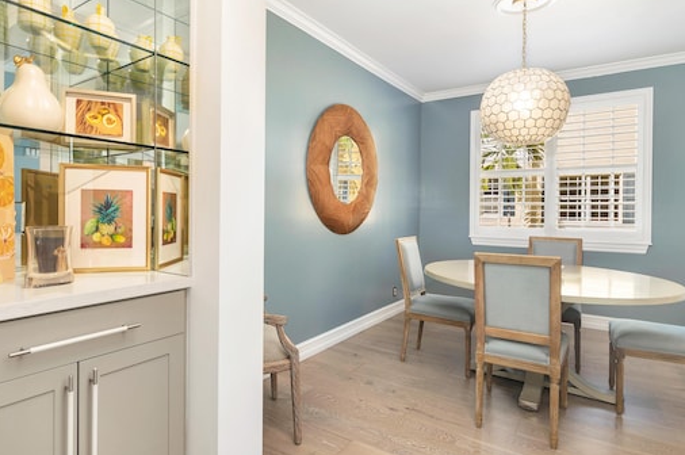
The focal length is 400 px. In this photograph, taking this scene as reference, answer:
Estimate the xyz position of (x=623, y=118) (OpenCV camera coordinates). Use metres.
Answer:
(2.72, -1.07, 4.06)

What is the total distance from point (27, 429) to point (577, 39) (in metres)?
4.26

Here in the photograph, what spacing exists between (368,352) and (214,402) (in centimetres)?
205

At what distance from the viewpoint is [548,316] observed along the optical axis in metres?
2.11

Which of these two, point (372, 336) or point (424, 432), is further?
point (372, 336)

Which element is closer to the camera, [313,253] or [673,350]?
[673,350]

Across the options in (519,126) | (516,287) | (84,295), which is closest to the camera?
(84,295)

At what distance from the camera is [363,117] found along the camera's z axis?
3834mm

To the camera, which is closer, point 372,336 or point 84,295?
point 84,295

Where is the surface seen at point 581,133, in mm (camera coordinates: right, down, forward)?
(2423, -966, 4227)

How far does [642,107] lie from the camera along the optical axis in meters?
3.97

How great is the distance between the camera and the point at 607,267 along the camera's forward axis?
414 centimetres

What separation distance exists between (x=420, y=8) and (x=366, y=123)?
119 cm

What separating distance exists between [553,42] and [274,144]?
256 cm

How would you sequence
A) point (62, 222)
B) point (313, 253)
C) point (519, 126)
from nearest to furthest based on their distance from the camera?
point (62, 222)
point (519, 126)
point (313, 253)

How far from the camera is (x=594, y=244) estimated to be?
4168mm

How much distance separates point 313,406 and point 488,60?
3.41 metres

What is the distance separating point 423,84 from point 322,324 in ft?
9.69

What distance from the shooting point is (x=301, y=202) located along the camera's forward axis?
309 centimetres

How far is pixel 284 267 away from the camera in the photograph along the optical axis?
295 centimetres

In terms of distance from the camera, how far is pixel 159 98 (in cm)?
158

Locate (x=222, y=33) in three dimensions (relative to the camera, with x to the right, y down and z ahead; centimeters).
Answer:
(-42, -68, 135)

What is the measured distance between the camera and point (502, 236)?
4.58 meters
